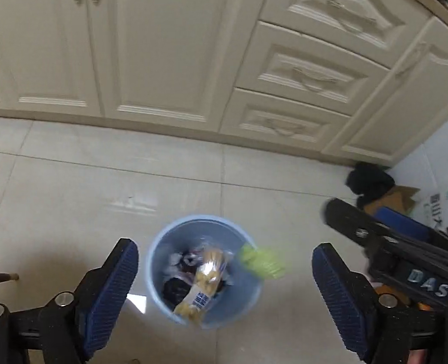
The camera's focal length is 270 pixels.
Say the depth of the tiled floor at pixel column 72, row 183.
(1) 82 centimeters (2) 175 centimeters (3) 804 centimeters (4) 375 centimeters
Answer: 1
Say the depth of the yellow snack bag at pixel column 204, row 284.
(1) 48 centimeters (2) 69 centimeters
Answer: 2
Say the depth of the cream cabinets at pixel column 154, row 15.
(1) 26 centimeters (2) 52 centimeters
Answer: 2
Say the depth of pixel column 213, row 154.
(1) 54 centimeters (2) 97 centimeters
Answer: 2
Say the depth of pixel column 225, row 102.
(1) 78 centimeters (2) 117 centimeters (3) 53 centimeters (4) 36 centimeters
Answer: 1
